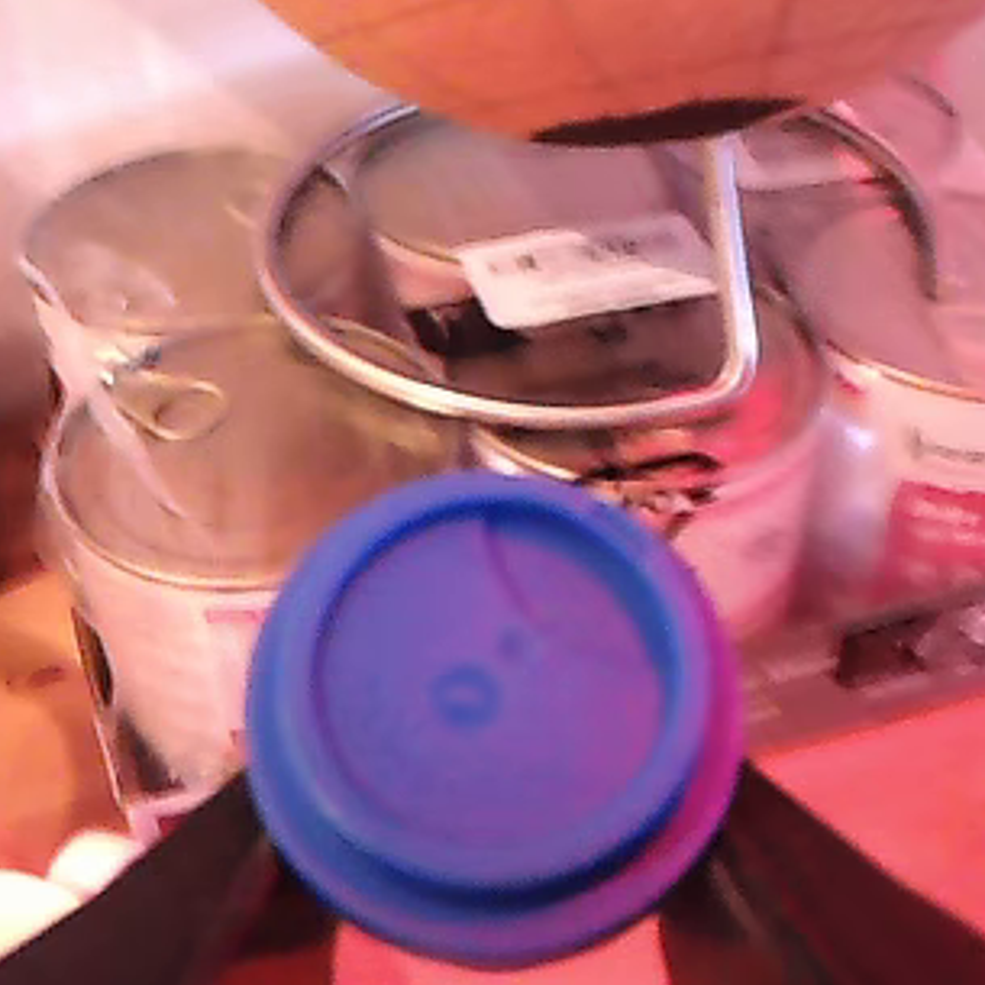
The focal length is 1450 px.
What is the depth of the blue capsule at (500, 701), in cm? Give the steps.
Actual span: about 3.1 cm
Edge pixels: (383, 938), (599, 505)
Span in pixels = sqrt((599 - 383)^2 + (938 - 505)^2) = 484 px
Distance = focal length * actual span / span in pixels = 1450 * 3.1 / 484 = 9.3 cm
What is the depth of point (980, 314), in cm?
39.2
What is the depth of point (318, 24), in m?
0.316
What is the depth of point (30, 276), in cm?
42.2
